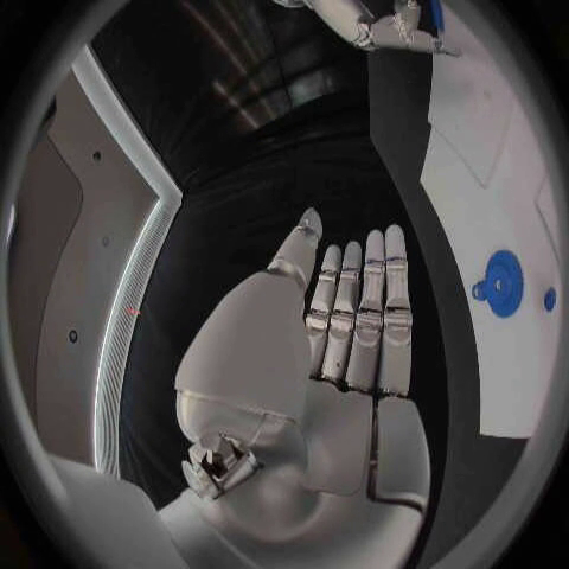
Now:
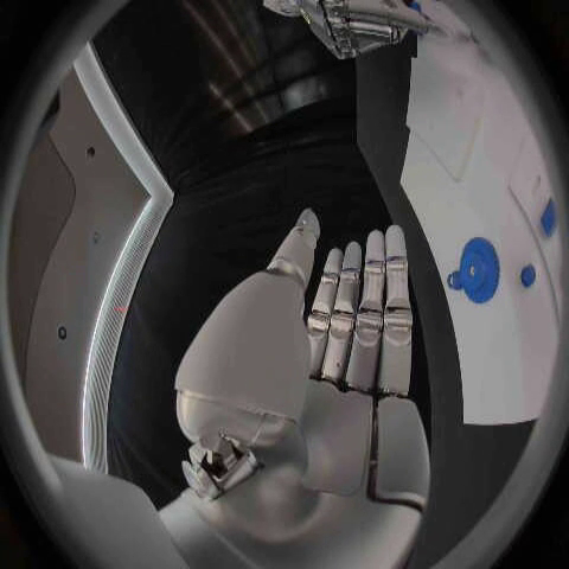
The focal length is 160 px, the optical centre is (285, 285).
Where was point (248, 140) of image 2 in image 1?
[255, 137]
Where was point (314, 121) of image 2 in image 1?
[323, 116]
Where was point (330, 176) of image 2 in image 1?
[341, 172]
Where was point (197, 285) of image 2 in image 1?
[207, 286]
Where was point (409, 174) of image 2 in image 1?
[430, 174]
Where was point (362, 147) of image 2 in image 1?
[376, 142]
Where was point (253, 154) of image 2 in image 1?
[261, 151]
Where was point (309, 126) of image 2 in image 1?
[318, 121]
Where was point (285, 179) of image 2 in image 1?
[294, 176]
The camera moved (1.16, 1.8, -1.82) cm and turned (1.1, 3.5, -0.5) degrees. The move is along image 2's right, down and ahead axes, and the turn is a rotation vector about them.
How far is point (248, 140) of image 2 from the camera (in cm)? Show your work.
In image 1: (255, 137)
Lens distortion: too large to triangulate
Estimated depth ≈ 115.1 cm
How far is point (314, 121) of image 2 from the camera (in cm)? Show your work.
In image 1: (323, 116)
Lens distortion: too large to triangulate
Estimated depth ≈ 100.7 cm
